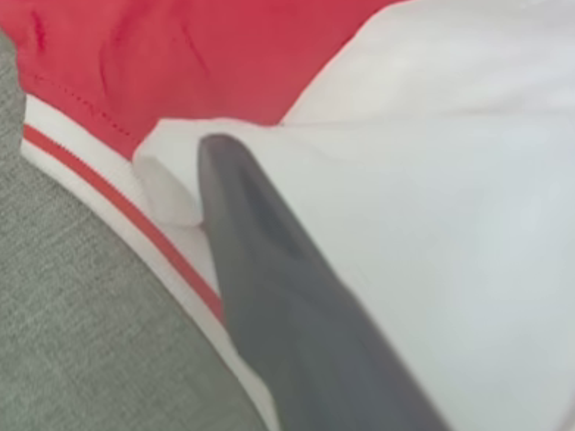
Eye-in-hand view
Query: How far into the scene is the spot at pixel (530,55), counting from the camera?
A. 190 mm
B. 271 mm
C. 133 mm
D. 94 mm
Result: A
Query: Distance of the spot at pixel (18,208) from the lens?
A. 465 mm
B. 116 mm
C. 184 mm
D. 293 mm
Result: C
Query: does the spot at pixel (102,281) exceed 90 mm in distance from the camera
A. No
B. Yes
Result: B
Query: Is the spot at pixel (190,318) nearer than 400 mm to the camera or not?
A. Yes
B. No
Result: A
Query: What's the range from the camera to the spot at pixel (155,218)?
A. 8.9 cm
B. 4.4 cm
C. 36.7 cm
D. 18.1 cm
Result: D
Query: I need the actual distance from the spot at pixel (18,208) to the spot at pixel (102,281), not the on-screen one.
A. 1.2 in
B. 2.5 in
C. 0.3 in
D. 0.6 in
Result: A
